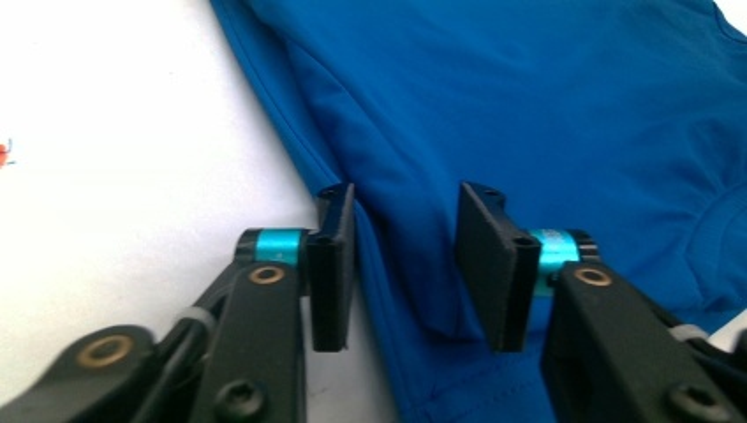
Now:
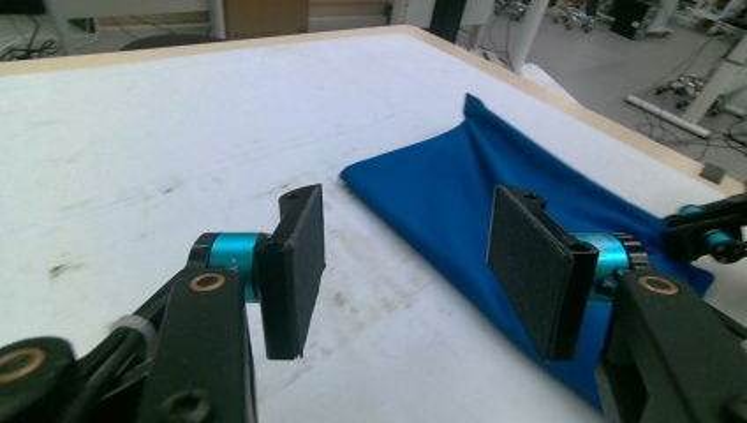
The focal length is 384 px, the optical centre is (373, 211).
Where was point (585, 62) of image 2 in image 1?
out of view
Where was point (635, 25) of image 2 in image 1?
out of view
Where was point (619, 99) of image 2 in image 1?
out of view
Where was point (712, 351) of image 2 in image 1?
on the gripper
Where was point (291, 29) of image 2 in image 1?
out of view
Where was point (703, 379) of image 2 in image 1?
on the gripper
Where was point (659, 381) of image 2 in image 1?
on the gripper
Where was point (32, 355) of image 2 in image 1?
on the gripper
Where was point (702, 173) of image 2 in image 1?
out of view
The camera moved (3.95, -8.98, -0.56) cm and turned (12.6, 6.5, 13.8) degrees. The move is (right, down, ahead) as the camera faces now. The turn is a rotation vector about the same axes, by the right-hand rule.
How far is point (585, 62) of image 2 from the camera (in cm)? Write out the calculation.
Match in image 1: out of view, so can't triangulate
Depth ≈ 279.4 cm
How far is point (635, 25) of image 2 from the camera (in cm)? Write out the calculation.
Match in image 1: out of view, so can't triangulate
Depth ≈ 329.8 cm
